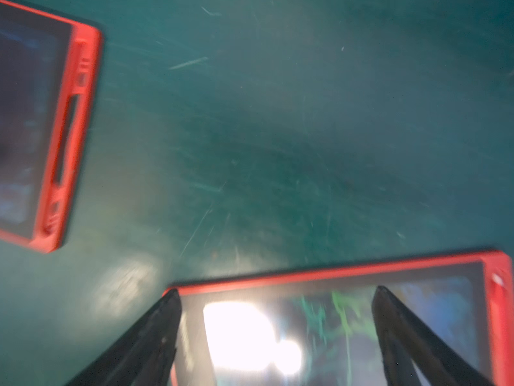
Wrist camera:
Distance from the fingertips to the tablet near [31, 52]: 21 centimetres.
